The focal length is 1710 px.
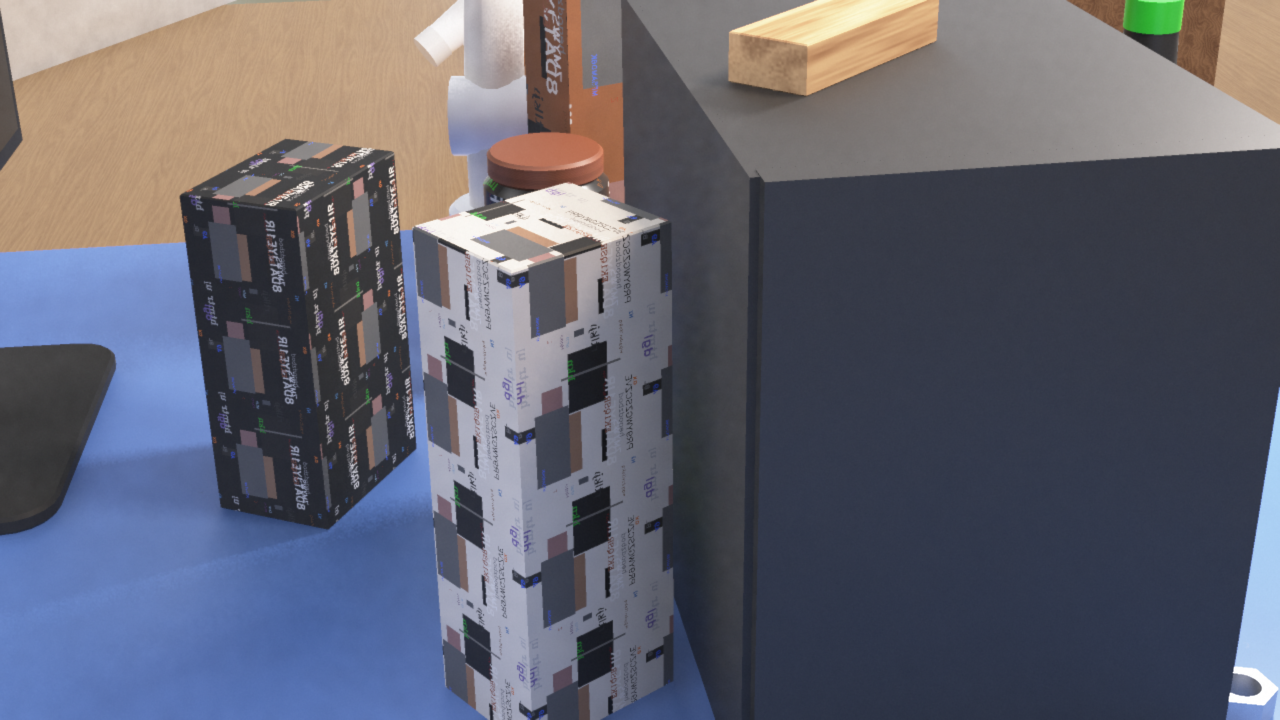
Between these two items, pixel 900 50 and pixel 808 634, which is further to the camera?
pixel 900 50

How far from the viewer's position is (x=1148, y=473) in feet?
2.09

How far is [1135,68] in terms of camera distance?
0.69 metres

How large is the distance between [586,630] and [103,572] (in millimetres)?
276

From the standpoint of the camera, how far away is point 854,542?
2.063 feet

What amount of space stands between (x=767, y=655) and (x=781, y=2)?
318mm

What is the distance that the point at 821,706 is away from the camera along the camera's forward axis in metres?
0.66

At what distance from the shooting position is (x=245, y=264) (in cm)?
81.8

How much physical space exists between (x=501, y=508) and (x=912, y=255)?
7.53 inches

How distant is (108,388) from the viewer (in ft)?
3.35

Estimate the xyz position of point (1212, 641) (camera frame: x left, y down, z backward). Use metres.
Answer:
(-0.226, 0.111, -0.676)

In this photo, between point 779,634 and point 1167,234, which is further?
point 779,634

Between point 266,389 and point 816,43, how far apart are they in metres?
0.35

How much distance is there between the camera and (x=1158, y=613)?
0.67m

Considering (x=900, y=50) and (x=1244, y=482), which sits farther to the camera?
(x=900, y=50)

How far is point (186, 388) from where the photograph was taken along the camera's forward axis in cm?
102.0

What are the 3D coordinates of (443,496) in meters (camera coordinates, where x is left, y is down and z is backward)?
(0.080, 0.056, -0.696)
